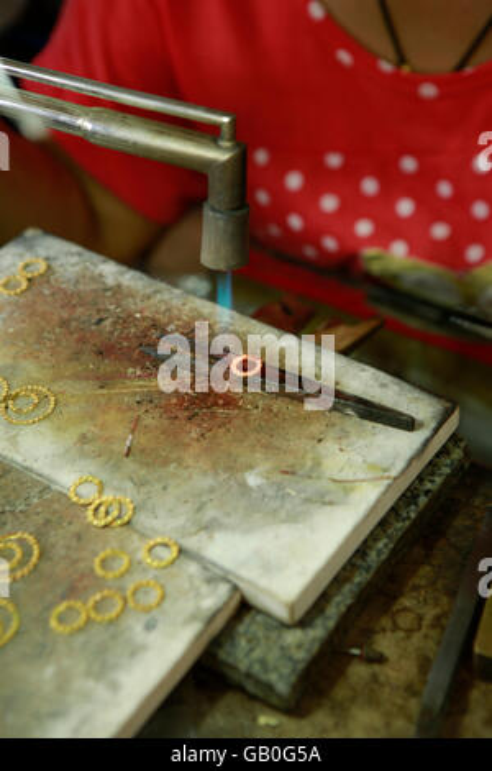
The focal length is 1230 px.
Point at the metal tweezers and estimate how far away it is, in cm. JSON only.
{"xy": [340, 396], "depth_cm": 61.5}
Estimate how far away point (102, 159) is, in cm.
78.0
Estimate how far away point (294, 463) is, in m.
0.585
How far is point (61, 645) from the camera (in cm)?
51.8
